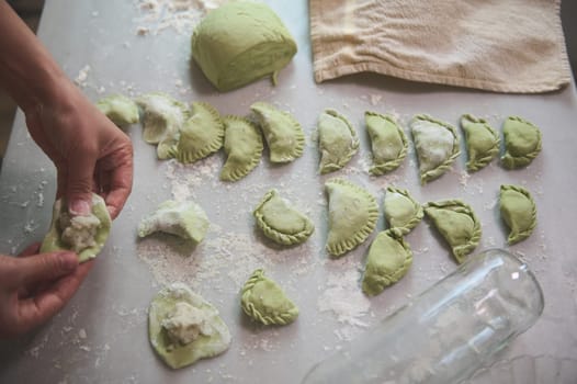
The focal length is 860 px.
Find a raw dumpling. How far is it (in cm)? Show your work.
Pixel: (185, 327)
Edges: (155, 297), (216, 354)
Size in the image = sqrt((216 - 155)^2 + (354 - 297)^2) = 83 px
True size: about 8.0 cm
Distance = focal length * true size / size in the image = 860 * 8.0 / 83 = 82.9 cm
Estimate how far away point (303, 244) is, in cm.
88.5
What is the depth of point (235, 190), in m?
0.920
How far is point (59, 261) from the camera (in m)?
0.758
